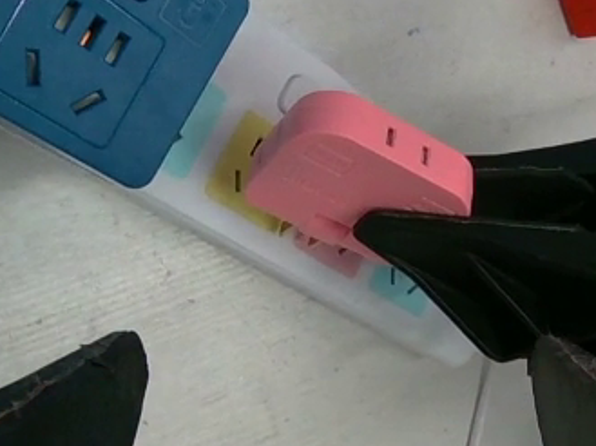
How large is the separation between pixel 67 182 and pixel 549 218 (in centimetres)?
16.9

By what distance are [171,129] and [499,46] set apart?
22.6cm

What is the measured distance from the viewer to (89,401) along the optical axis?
124mm

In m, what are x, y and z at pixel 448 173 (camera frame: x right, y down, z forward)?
(0.046, -0.015, 0.216)

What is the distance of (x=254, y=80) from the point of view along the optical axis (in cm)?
25.9

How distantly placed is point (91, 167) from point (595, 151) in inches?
6.15

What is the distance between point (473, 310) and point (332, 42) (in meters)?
0.13

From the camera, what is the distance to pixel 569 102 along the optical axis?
1.271 feet

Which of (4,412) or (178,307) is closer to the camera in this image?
(4,412)

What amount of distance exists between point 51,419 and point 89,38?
0.318 ft

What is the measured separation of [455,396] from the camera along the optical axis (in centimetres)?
37.6

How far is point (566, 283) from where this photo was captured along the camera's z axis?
8.56 inches

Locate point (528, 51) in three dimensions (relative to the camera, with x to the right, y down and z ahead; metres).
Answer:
(0.120, -0.089, 0.366)

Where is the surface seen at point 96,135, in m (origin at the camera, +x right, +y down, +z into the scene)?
(-0.047, -0.021, 0.176)

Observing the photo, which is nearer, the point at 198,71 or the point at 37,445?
the point at 37,445

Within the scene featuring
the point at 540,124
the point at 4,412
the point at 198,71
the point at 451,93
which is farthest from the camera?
the point at 540,124

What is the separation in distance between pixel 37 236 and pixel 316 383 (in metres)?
0.14

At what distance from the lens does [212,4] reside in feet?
0.60

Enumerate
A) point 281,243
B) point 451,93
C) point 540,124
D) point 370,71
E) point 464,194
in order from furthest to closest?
point 540,124 → point 451,93 → point 370,71 → point 281,243 → point 464,194

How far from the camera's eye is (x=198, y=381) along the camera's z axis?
11.69 inches

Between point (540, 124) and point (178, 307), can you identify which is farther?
point (540, 124)

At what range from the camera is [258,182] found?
0.755 feet

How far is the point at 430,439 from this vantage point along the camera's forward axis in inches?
14.62
